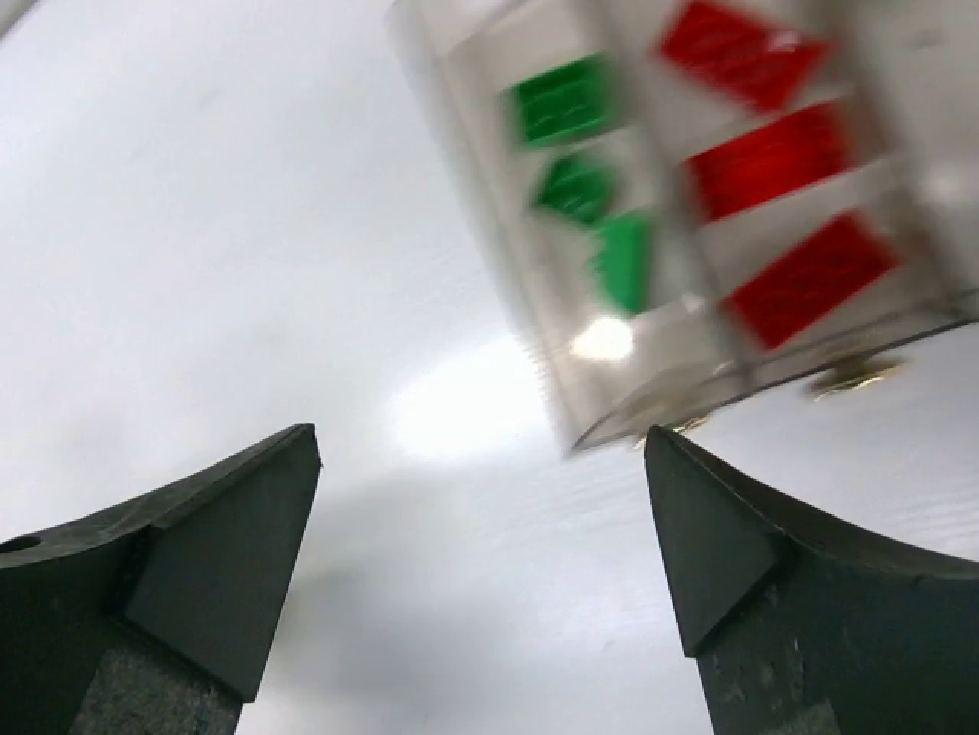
Which way, up or down in the image, would the red lego at (837, 261) have to slide to end up at the dark green lego at (562, 106)?
up
When the red lego at (837, 261) is moved to the dark green lego at (562, 106), does it go right or left in the photo?
left
